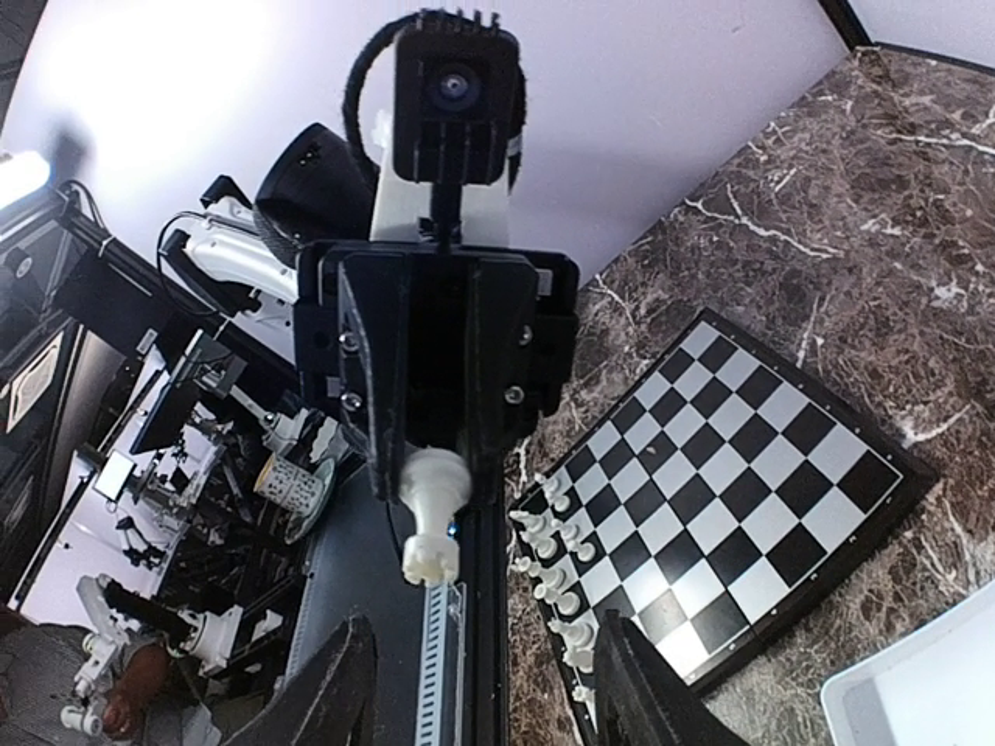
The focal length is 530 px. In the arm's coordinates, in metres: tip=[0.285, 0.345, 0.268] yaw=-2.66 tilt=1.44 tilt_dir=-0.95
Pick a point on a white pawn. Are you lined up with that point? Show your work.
White pawn: at (568, 602)
Where the gripper would land, going straight down: (826, 739)
Error right in the image: about -0.153 m
Error up in the image: about 0.162 m
Image right, in the arm's axes = (cos(yaw), sin(yaw)) = (cos(-2.66), sin(-2.66)) = (-0.886, -0.463)
Image up, in the arm's axes = (-sin(yaw), cos(yaw)) = (0.463, -0.886)
Move = error right * image right + error up * image up = -0.153 * (-0.886, -0.463) + 0.162 * (0.463, -0.886) = (0.211, -0.073) m
Goal = tip + move = (0.285, 0.345) + (0.211, -0.073) = (0.496, 0.272) m
Distance to move = sqrt(0.211^2 + (-0.073)^2) = 0.223 m
Lined up (within 0.02 m)? 0.223 >= 0.02, so no
